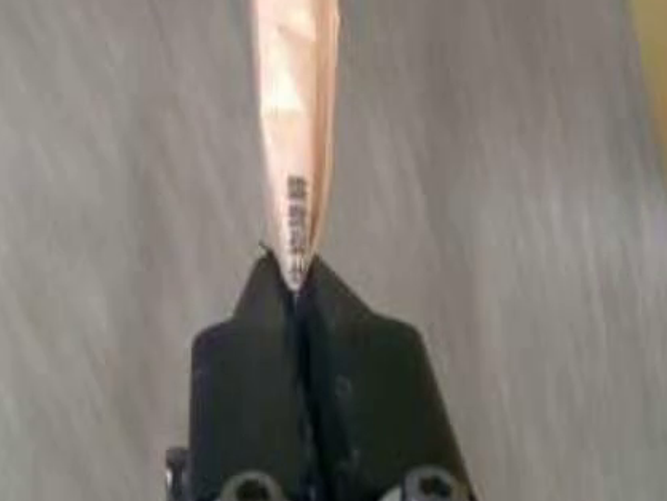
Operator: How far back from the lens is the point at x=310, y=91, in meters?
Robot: 0.134 meters
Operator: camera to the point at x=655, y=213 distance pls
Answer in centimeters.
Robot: 32.4 centimeters
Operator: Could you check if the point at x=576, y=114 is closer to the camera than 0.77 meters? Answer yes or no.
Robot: yes
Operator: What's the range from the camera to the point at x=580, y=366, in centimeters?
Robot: 29.6 centimeters
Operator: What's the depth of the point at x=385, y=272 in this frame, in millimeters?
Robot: 309 millimeters
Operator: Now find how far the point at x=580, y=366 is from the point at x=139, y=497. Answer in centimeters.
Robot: 16.4 centimeters
